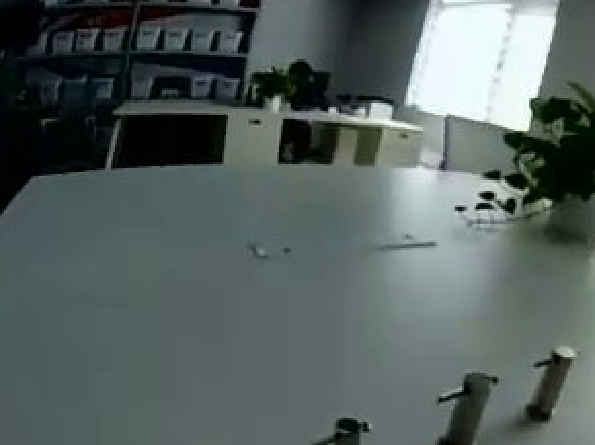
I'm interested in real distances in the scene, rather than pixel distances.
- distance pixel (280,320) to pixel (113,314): 0.18 meters.
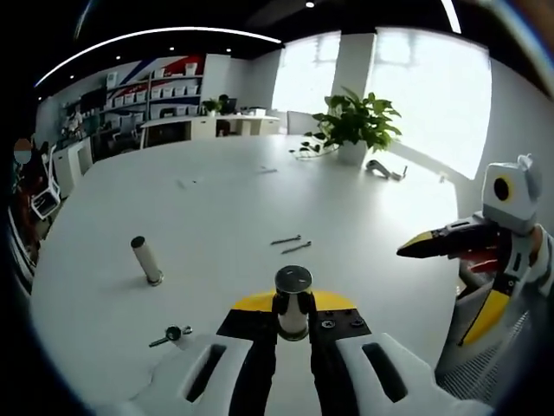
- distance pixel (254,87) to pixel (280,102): 1.25 meters.
